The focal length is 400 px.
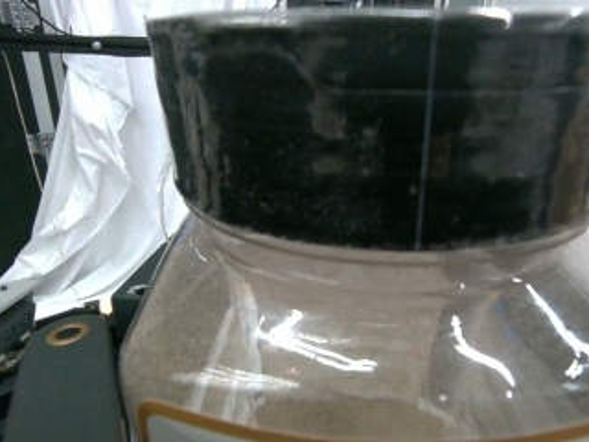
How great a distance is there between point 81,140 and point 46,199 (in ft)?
0.884

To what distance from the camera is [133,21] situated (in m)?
1.597

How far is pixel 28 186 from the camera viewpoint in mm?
1630

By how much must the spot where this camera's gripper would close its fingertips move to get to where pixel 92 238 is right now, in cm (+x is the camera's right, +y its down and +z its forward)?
(-83.4, 6.5, 158.2)

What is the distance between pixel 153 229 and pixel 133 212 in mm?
120

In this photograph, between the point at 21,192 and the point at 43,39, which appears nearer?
the point at 43,39

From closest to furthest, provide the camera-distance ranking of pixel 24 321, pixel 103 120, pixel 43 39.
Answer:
pixel 24 321 < pixel 43 39 < pixel 103 120

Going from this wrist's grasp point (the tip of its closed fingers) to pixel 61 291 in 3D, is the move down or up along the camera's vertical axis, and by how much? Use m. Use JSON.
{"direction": "down", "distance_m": 0.280}

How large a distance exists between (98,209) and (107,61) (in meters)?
0.566

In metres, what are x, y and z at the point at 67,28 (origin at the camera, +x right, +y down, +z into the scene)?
(-0.812, -0.692, 1.494)

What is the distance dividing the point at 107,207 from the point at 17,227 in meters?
0.351

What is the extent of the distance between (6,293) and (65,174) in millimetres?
1415

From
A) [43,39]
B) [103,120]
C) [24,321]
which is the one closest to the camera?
[24,321]

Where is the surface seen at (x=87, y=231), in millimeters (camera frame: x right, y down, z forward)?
(-819, 40, 1654)

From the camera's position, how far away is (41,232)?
162.4 cm

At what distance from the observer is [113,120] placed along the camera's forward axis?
5.271 ft

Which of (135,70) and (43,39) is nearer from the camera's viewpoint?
(43,39)

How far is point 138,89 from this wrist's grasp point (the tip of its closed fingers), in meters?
1.767

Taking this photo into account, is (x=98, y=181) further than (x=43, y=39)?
Yes

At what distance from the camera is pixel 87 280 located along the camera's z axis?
173.7cm

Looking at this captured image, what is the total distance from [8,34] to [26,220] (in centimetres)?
95.0

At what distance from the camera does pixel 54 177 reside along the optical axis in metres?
1.590

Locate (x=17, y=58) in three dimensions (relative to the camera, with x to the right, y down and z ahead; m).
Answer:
(-0.968, -0.573, 1.475)

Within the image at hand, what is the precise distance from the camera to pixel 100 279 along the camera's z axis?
1.763 m

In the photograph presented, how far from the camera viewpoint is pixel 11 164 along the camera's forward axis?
158.0 cm

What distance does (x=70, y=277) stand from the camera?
5.544ft
